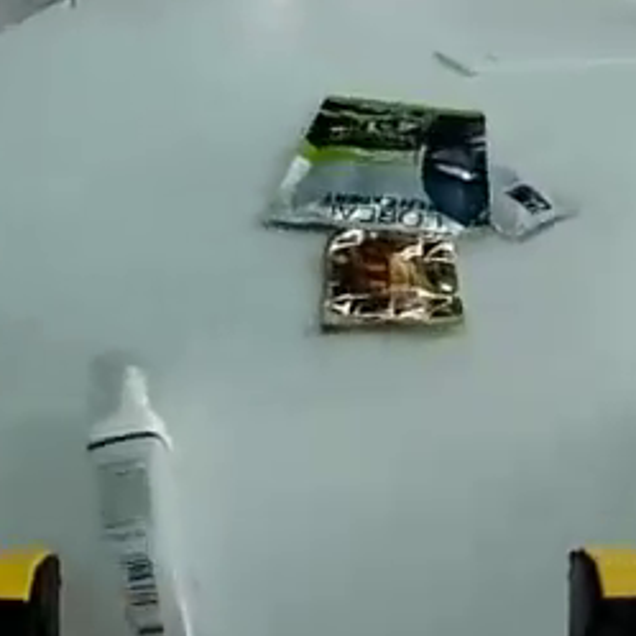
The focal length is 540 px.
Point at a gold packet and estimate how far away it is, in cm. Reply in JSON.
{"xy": [392, 279], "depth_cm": 24.7}
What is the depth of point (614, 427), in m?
0.191
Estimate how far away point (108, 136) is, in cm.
36.6
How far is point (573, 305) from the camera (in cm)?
23.6
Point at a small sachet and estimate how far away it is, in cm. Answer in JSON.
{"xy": [527, 205], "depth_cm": 28.3}
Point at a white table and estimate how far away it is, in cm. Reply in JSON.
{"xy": [514, 468], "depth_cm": 18.3}
